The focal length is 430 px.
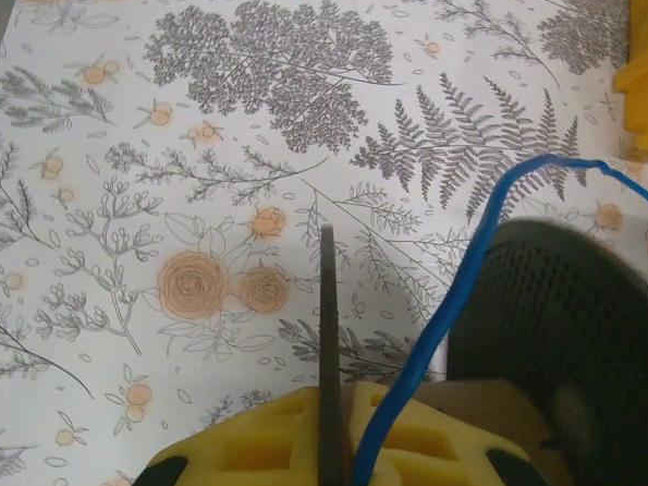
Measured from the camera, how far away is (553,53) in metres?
0.293

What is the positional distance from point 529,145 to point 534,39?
79 millimetres

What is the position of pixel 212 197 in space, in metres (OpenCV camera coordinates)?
(-0.066, -0.027, 0.254)

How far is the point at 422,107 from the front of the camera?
0.276 metres

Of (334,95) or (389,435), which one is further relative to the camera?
(334,95)

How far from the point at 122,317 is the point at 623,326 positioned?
0.232 meters

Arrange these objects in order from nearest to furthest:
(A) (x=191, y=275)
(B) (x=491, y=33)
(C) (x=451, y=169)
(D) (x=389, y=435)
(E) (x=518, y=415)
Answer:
(D) (x=389, y=435) < (E) (x=518, y=415) < (A) (x=191, y=275) < (C) (x=451, y=169) < (B) (x=491, y=33)

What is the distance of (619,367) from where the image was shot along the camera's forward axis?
9.4 centimetres

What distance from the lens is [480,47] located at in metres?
0.288

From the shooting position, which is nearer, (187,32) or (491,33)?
(187,32)

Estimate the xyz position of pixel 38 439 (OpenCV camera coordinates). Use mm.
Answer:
(-151, 104, 222)

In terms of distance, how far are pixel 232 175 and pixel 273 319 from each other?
89mm

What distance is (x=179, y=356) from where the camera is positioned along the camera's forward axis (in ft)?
0.774

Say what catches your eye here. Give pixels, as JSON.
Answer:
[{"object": "blue cable", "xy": [455, 293]}]

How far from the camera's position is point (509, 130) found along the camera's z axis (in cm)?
27.9

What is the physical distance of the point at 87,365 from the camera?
0.231 m

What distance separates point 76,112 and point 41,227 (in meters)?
0.071

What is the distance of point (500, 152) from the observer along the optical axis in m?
0.276
